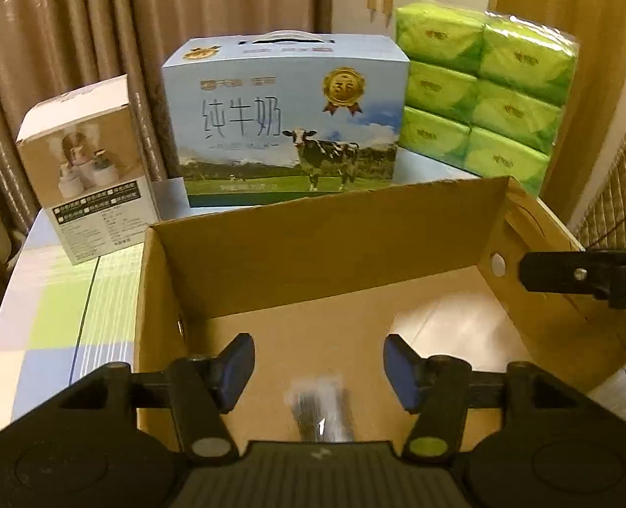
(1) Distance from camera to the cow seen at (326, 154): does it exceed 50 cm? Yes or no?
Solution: No
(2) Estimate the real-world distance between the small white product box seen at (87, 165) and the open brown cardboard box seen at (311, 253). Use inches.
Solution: 10.0 in
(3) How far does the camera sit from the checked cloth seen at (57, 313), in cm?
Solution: The checked cloth seen at (57, 313) sits about 34.8 cm away.
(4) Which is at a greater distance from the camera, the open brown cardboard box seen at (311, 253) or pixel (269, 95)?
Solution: Pixel (269, 95) is the farther one.
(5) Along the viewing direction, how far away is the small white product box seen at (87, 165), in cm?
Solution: It's roughly 33.1 cm from the lens.
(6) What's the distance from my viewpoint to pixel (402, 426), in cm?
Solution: About 27.8 cm from the camera.
